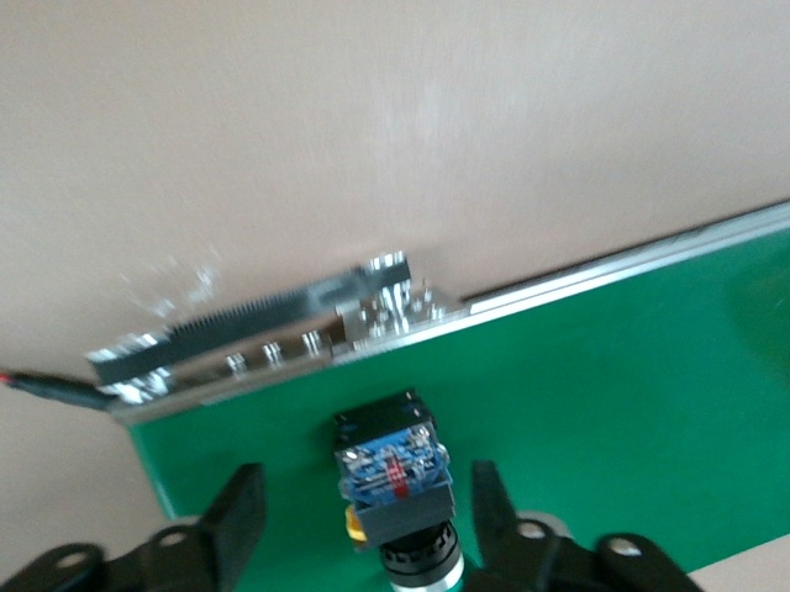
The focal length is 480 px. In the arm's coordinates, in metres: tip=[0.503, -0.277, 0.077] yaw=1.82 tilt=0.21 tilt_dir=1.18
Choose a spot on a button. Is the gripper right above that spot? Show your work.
Button: pixel (396, 475)
Going straight down, the gripper lands at: (368, 482)
Gap right in the picture ≈ 0.009 m
Gap up in the picture ≈ 0.004 m
Picture right, in the arm's axes = (cos(yaw), sin(yaw)) = (cos(1.82), sin(1.82)) = (-0.247, 0.969)
Picture up, in the arm's axes = (-sin(yaw), cos(yaw)) = (-0.969, -0.247)
Move = gap right * picture right + gap up * picture up = 0.009 * (-0.247, 0.969) + 0.004 * (-0.969, -0.247) = (-0.006, 0.008) m
New position = tip + move = (0.503, -0.277) + (-0.006, 0.008) = (0.497, -0.269) m
Length of the move = sqrt((-0.006)^2 + 0.008^2) = 0.010 m
Lined up (within 0.02 m)? 0.010 < 0.02, so yes
